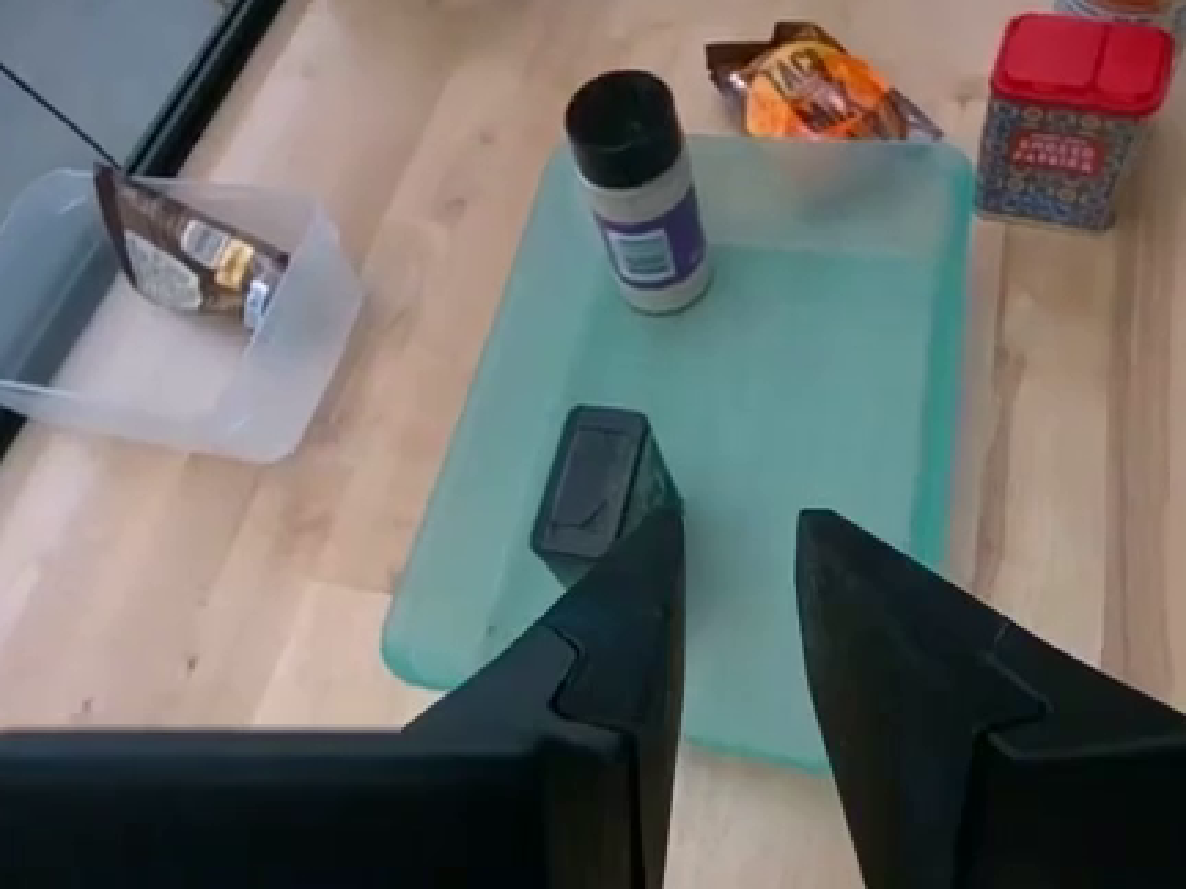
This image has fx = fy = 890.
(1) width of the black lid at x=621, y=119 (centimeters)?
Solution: Around 4.1cm across.
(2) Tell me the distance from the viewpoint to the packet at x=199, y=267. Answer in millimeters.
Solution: Roughly 448mm.
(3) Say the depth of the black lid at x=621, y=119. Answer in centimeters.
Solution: 34.3cm.
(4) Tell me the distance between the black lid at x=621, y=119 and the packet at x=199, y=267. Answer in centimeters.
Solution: 24.5cm
